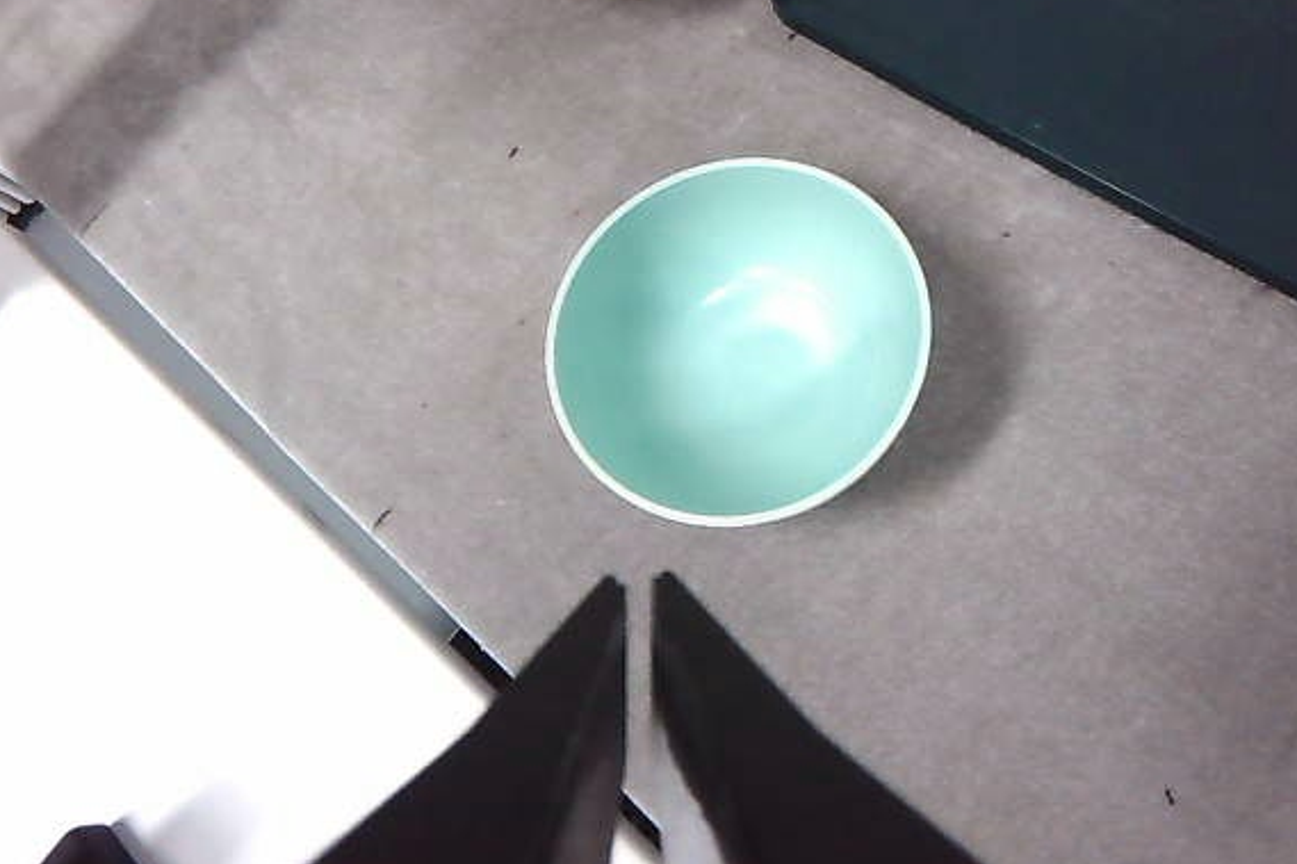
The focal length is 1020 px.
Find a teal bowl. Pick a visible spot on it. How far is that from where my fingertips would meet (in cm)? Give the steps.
Where the fingertips would meet: at (641, 608), depth ≈ 12.3 cm
Teal bowl: at (739, 336), depth ≈ 37.1 cm
Ahead = object depth − fingertip depth = 37.1 − 12.3 = 24.8 cm
Right of the fingertips ≈ 3.7 cm
Down from the fingertips ≈ -3.9 cm
Total distance = √(ahead² + right² + down²) = √(24.8² + 3.7² + (-3.9)²) = 25.4 cm
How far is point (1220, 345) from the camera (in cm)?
32.6
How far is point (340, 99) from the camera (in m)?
0.464
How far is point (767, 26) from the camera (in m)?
0.412
